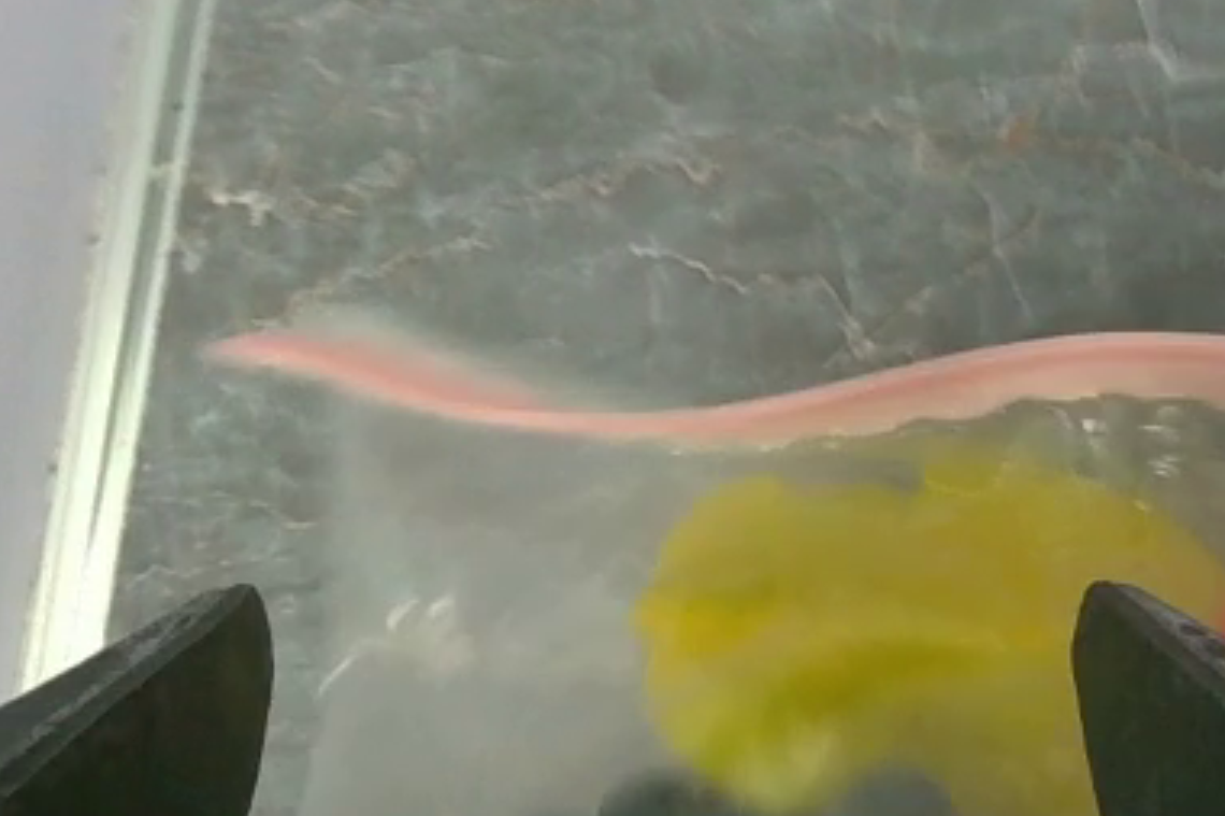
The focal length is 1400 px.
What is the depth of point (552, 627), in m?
0.326
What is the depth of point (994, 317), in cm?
28.2
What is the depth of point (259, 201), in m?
0.361
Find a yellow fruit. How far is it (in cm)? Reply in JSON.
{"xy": [862, 604], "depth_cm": 29.3}
